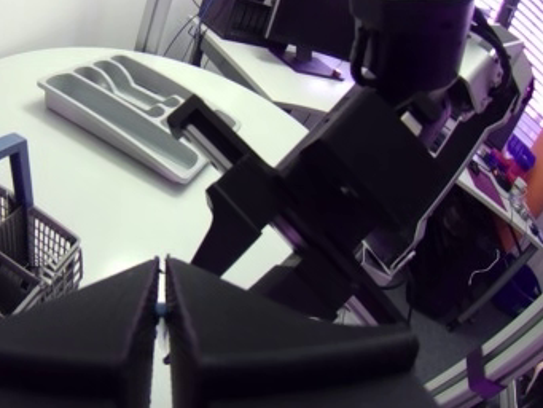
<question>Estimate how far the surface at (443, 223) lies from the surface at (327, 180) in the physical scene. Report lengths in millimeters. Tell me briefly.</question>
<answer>About 2151 mm.</answer>
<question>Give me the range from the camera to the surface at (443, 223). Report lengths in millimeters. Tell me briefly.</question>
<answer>About 2025 mm from the camera.</answer>
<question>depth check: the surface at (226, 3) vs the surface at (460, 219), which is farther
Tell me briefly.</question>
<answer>The surface at (460, 219) lies farther out.</answer>
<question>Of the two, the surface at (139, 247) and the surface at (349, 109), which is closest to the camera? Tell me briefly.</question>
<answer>It's the surface at (349, 109).</answer>
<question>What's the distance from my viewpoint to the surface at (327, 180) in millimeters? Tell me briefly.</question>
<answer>The camera is 147 mm from the surface at (327, 180).</answer>
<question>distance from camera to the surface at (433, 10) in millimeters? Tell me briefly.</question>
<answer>The camera is 111 mm from the surface at (433, 10).</answer>
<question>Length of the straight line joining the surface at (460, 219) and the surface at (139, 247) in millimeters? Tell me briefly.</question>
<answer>About 1952 mm apart.</answer>
